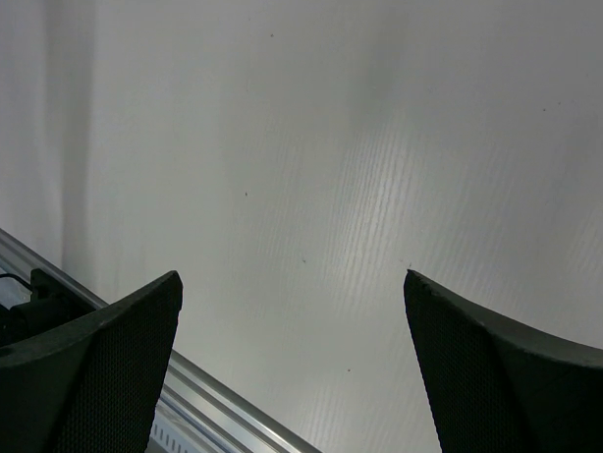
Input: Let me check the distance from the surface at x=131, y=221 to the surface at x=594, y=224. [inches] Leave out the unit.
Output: 17.3
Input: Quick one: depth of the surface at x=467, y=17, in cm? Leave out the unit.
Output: 24.3
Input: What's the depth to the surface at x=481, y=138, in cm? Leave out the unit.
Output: 24.8
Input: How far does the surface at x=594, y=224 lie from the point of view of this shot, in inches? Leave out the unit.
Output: 8.8
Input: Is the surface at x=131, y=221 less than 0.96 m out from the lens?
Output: yes
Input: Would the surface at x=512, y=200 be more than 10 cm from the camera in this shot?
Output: yes
